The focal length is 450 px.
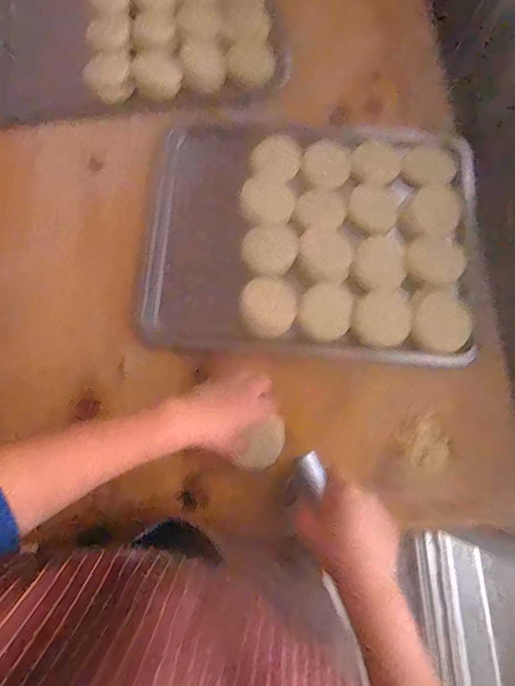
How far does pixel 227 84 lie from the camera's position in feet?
2.14

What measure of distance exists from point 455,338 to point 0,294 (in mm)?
579

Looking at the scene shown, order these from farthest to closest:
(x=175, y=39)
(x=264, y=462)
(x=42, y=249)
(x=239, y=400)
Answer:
(x=175, y=39)
(x=42, y=249)
(x=264, y=462)
(x=239, y=400)

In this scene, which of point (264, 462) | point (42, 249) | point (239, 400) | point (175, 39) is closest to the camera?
point (239, 400)

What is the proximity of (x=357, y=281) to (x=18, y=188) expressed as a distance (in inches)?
18.52

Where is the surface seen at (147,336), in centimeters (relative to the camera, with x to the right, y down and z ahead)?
(-14.1, -0.9, 57.3)

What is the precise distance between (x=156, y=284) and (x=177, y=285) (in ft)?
0.09

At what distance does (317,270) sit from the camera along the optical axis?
57.6 cm

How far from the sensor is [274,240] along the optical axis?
578mm

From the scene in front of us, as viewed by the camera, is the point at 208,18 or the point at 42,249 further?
the point at 208,18

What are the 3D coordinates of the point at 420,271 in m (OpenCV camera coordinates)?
(0.210, -0.093, 0.588)

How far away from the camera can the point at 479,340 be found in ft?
1.88

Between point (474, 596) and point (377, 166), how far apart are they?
110.3 centimetres

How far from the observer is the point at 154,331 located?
0.57 metres

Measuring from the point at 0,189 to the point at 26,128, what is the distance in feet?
0.39

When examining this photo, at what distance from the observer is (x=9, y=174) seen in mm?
596

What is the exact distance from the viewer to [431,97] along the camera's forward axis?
0.71 m

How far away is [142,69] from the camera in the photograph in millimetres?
636

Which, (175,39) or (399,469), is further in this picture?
(175,39)

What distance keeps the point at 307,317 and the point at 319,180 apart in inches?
7.89

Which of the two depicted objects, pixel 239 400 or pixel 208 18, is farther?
pixel 208 18

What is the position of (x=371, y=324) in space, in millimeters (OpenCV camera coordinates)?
(142, -25, 566)

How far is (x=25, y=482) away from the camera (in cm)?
37.5
